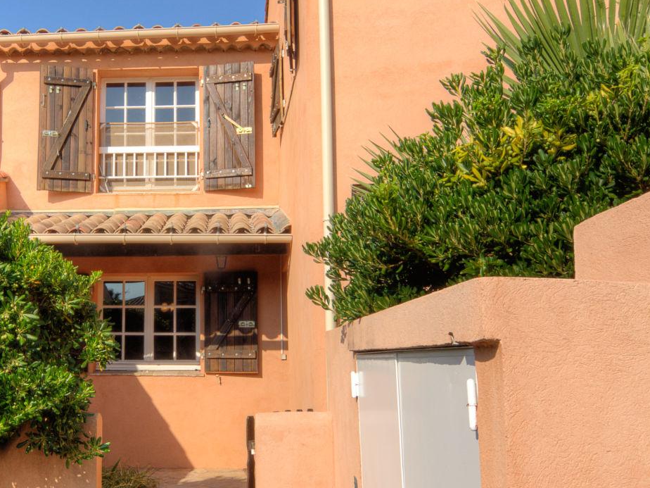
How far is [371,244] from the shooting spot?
4.57 m

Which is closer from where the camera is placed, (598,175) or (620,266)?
(620,266)

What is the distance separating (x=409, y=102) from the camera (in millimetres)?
7071

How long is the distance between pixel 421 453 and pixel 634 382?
1072 millimetres

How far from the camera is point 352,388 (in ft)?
16.6

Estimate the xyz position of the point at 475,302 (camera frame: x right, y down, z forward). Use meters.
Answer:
(0.43, 0.17, 2.48)

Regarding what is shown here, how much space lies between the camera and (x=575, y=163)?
4.00 m

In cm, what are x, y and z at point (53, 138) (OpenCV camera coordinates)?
(-389, -152, 1078)

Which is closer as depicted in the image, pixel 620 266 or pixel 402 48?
pixel 620 266

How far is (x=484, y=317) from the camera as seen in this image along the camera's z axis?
7.99 feet

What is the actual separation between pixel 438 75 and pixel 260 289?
4709 millimetres

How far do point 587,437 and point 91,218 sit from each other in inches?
340

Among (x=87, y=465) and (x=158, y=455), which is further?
(x=158, y=455)

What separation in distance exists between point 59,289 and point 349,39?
3.36 metres

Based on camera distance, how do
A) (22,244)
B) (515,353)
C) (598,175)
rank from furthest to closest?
(22,244) → (598,175) → (515,353)

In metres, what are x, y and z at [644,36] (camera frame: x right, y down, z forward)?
(1.63, -1.09, 4.52)

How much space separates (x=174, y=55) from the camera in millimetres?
11266

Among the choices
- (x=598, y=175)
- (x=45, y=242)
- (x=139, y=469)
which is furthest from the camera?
(x=139, y=469)

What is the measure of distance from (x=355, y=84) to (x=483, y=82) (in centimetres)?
250

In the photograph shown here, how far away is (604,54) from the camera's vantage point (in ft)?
14.1

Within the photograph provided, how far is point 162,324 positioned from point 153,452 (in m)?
1.78

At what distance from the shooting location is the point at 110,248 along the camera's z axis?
9.94 metres

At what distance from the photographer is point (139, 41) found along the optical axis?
10968 millimetres
